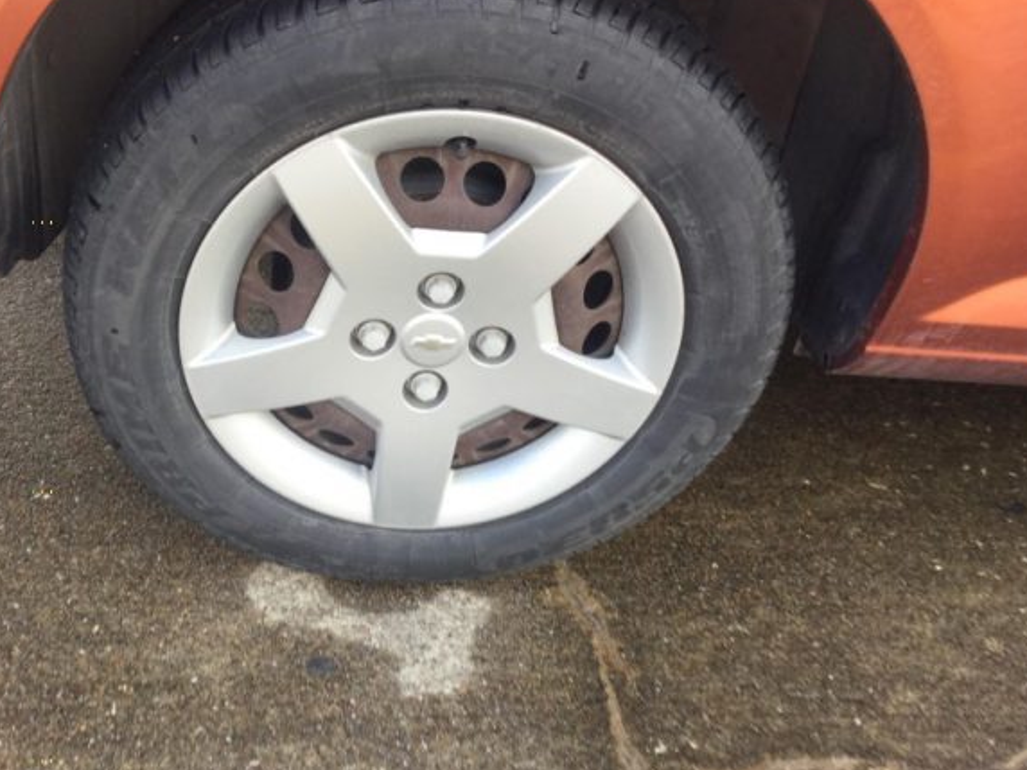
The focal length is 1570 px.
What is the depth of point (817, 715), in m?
1.350
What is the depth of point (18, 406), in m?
1.651
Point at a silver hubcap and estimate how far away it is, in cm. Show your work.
Pixel: (435, 325)
Edges: (184, 365), (683, 289)
Size in the image = √((683 − 184)² + (365 − 289)²) = 505 px
Actual size ≈ 42.2 cm
Distance from the camera = focal length × actual size ÷ size in the image = 1570 × 42.2 ÷ 505 = 131.2 cm
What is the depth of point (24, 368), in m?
1.707
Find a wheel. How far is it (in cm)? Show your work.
Pixel: (426, 257)
Edges: (70, 311), (781, 203)
Size in the image = √((781 − 70)² + (311 − 203)²) = 719 px
Actual size ≈ 58.3 cm
Distance from the camera = focal length × actual size ÷ size in the image = 1570 × 58.3 ÷ 719 = 127.3 cm
